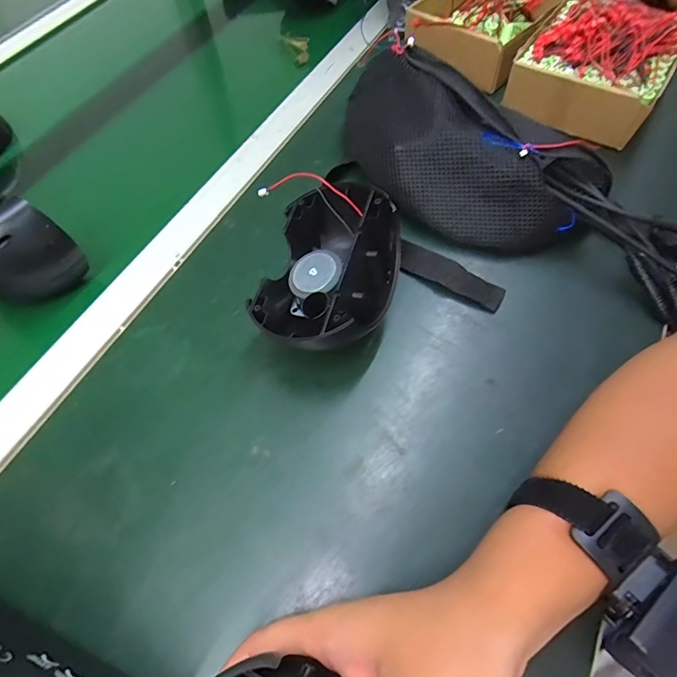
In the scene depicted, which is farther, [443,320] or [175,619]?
[443,320]

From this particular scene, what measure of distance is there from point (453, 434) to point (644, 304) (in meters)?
0.196

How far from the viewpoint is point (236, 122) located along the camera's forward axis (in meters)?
1.008

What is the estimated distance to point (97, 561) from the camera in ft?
0.935

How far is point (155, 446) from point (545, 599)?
26.2 centimetres

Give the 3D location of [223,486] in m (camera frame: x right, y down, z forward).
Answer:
(-0.080, 0.103, 0.309)

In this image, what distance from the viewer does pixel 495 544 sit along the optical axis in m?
0.229

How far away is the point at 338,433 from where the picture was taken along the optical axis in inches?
12.71

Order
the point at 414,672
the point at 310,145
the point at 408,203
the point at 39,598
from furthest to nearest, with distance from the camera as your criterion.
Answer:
the point at 310,145, the point at 408,203, the point at 39,598, the point at 414,672

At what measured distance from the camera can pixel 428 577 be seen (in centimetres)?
27.4

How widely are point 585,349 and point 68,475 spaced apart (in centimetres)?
40.6

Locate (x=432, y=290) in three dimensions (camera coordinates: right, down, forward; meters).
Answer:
(0.081, -0.041, 0.385)

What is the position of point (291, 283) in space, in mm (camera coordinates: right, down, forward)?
(-36, -42, 342)

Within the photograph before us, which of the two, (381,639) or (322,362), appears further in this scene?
(322,362)

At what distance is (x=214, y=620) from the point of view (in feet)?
0.889

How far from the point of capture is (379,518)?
29.4 cm

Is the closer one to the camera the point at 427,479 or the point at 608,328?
the point at 427,479

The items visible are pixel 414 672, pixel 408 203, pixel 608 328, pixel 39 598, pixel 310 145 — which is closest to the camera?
pixel 414 672

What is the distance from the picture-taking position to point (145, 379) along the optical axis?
34.7 centimetres

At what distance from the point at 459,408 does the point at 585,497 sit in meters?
0.113

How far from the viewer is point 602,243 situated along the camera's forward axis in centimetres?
37.1

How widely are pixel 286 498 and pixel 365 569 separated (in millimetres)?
69

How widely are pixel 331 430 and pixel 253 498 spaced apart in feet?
0.232
